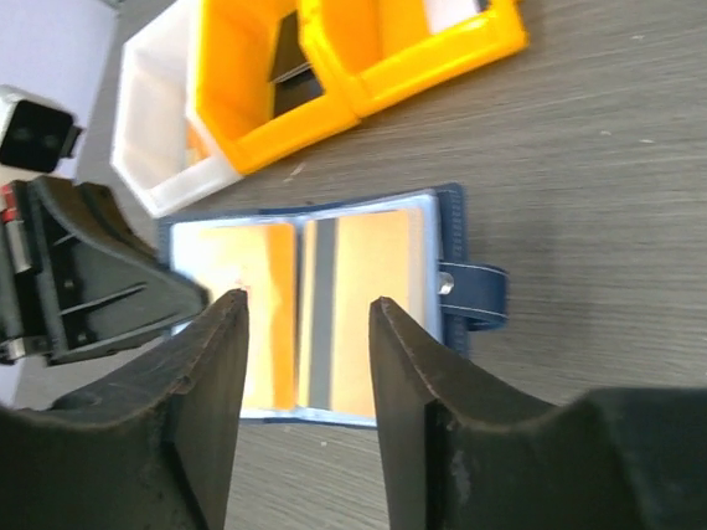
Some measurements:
Does the white bin @ x=149, y=149 have to move farther from or closer to the camera to get to the tan credit card @ x=236, y=257?
a: farther b: closer
b
Quick check: is the white bin @ x=149, y=149 left or right of the hand in the frame?
a: left b: right
a
In the picture, do the jaws of the gripper sit to the left or to the right of the tan credit card @ x=236, y=257?
a: left b: right
b
Using the tan credit card @ x=236, y=257 as the anchor, which vertical direction in the image is the white bin @ x=149, y=149? Pick up or down.
a: up b: down
a
